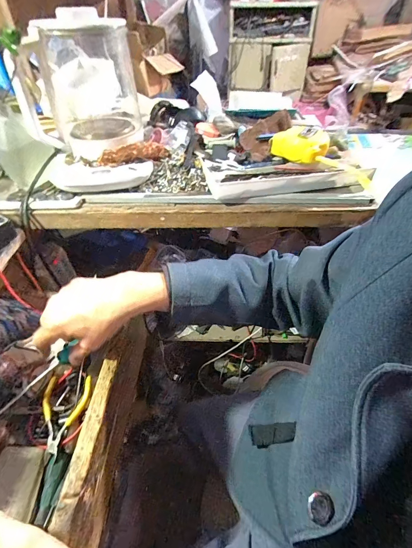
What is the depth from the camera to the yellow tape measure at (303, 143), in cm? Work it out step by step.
Opposite edges: (269, 140), (329, 148)
Real span across the line of sight ≈ 9.8 cm
Span in the image = √((329 - 269)² + (148 - 140)²) = 61 px
Focal length ≈ 310 px
Depth = focal length × real span / span in the image = 310 × 9.8 / 61 = 49.8 cm
